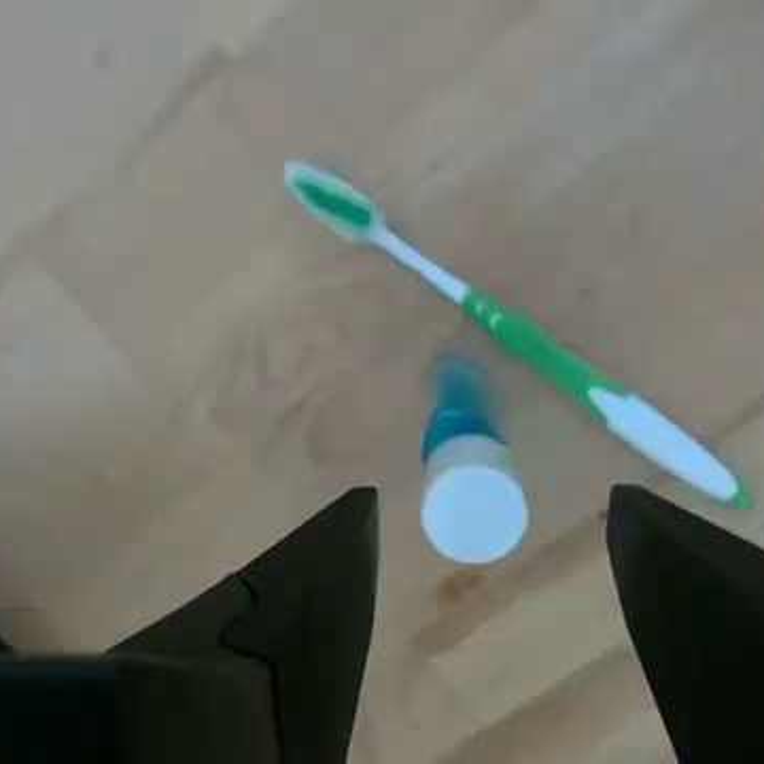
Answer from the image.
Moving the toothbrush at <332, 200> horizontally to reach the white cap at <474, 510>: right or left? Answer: Right
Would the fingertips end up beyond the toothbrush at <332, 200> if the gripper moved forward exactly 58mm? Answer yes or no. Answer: No
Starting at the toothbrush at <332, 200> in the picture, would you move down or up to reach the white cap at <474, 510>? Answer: Down
